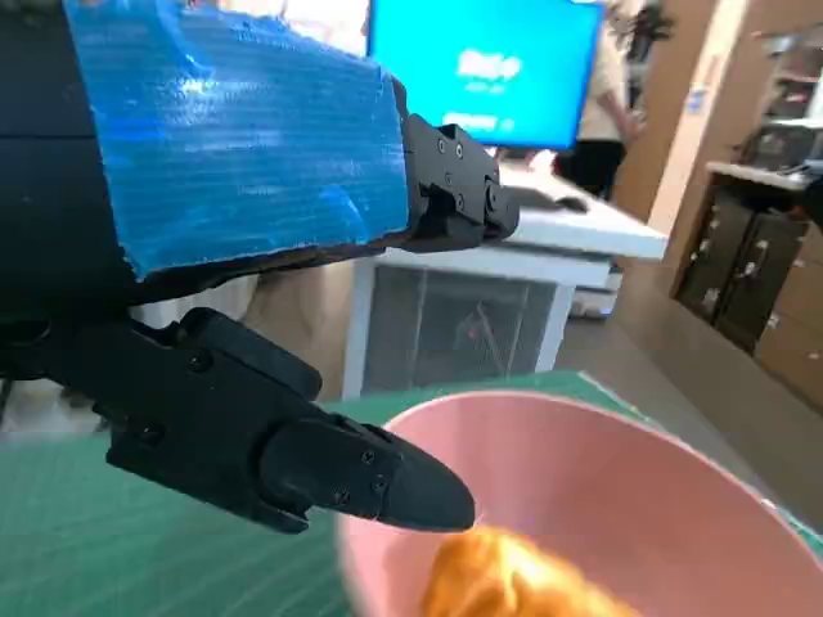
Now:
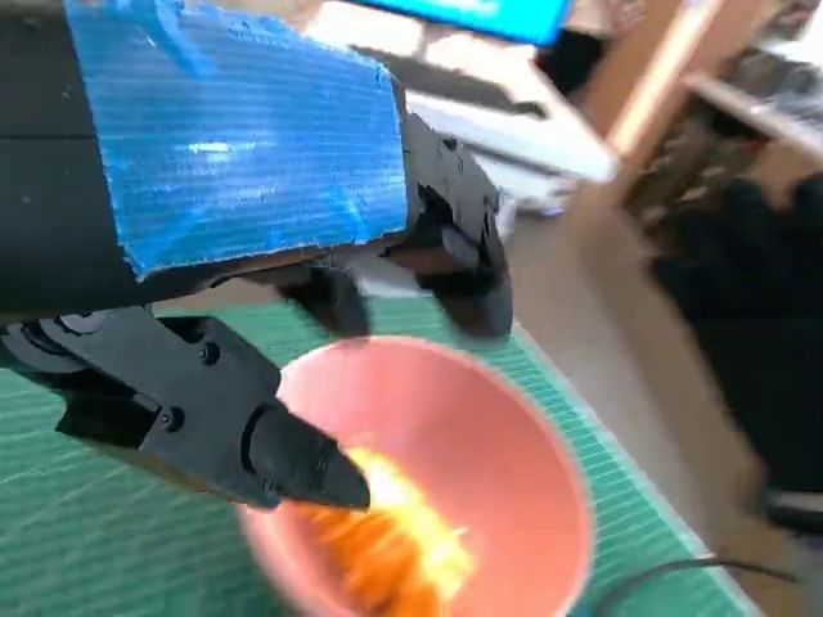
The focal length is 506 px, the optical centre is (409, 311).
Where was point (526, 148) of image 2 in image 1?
[572, 236]
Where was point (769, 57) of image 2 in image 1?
[788, 130]
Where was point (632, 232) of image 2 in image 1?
[690, 319]
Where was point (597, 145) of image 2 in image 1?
[642, 227]
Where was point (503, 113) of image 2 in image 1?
[543, 211]
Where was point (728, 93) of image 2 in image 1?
[754, 169]
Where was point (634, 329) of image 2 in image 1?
[726, 418]
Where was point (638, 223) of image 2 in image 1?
[694, 312]
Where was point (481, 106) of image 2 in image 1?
[519, 206]
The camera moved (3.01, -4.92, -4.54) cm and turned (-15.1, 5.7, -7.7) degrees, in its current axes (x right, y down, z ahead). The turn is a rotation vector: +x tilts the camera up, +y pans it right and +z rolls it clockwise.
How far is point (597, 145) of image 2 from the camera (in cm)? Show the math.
Same point in image 1: (642, 227)
Lens distortion: small
With the camera's turn undone = (642, 227) rotated by (15.1, -5.7, 7.7) degrees = (616, 118)
Shift in y = 118 − 145 = -27 px
Pixels from centre = 118 − 311 = -193 px
Depth = (focal length × move down − pixels from centre × move ahead) / shift = (506 × (-4.92) − (-193) × (-4.54)) / (-27) = (-2489.52 − 876.22) / (-27) = -3365.74 / (-27) = 124.7 cm
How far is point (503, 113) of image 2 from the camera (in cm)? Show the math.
Same point in image 1: (543, 211)
Lens distortion: small
With the camera's turn undone = (543, 211) rotated by (15.1, -5.7, 7.7) degrees = (522, 83)
Shift in y = 83 − 113 = -30 px
Pixels from centre = 83 − 311 = -228 px
Depth = (focal length × move down − pixels from centre × move ahead) / shift = (506 × (-4.92) − (-228) × (-4.54)) / (-30) = (-2489.52 − 1035.12) / (-30) = -3524.64 / (-30) = 117.5 cm
